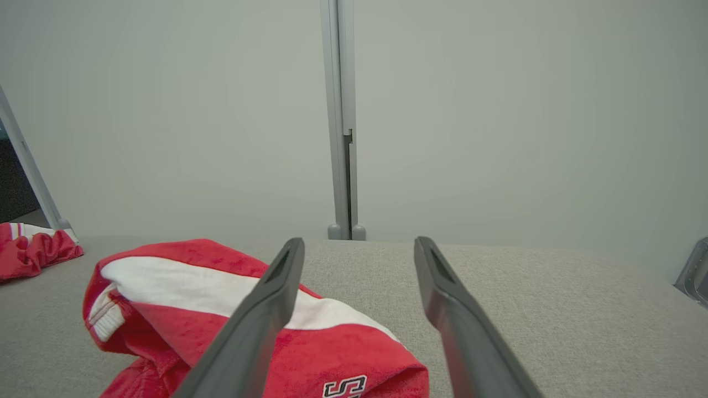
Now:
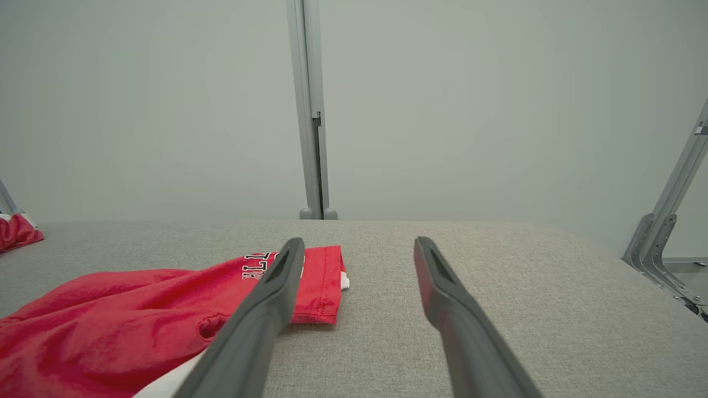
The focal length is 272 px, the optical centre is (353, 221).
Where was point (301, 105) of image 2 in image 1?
[332, 120]
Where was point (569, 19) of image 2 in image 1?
[617, 31]
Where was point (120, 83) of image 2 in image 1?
[161, 102]
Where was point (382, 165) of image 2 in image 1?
[413, 182]
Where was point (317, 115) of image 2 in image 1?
[349, 132]
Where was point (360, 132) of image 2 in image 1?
[392, 149]
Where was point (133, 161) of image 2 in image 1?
[169, 175]
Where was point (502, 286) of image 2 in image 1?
[559, 327]
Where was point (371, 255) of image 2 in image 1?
[410, 284]
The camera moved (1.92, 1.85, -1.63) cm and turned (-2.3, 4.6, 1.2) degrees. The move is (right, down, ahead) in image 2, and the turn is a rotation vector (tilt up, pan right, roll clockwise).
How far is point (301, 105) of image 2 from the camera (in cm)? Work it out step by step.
Match in image 1: (332, 120)
Lens distortion: small
Without the rotation = (332, 120) rotated by (2.3, -4.6, -1.2) degrees = (307, 107)
Parallax in x = 307 − 301 = 6 px, too small to triangulate
Estimated depth ≈ 67.2 cm
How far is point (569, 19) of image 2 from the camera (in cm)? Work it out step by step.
Match in image 1: (617, 31)
Lens distortion: too large to triangulate
Estimated depth ≈ 56.8 cm
